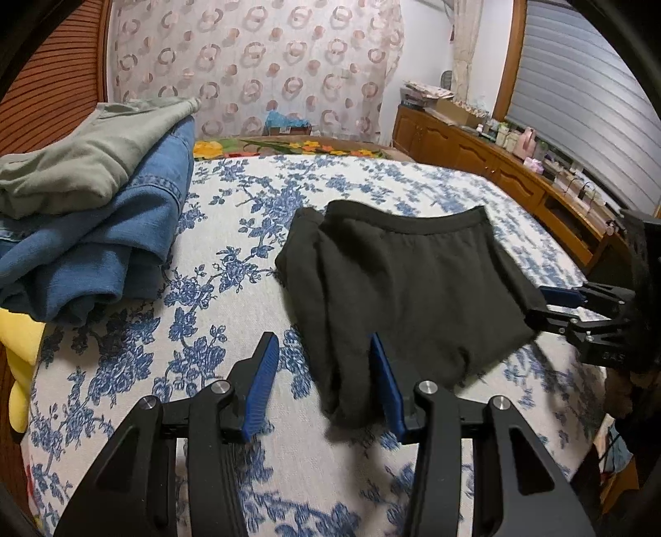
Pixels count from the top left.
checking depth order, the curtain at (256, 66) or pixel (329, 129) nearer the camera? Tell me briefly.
The curtain at (256, 66).
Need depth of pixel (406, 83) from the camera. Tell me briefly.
It's 150.2 cm away.
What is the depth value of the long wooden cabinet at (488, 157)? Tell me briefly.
It's 110.6 cm away.
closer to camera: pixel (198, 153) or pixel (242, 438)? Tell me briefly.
The nearer one is pixel (242, 438).
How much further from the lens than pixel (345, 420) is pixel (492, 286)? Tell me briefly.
Approximately 5.8 cm.
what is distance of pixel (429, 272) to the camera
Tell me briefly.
The camera is 16.0 cm from pixel (429, 272).
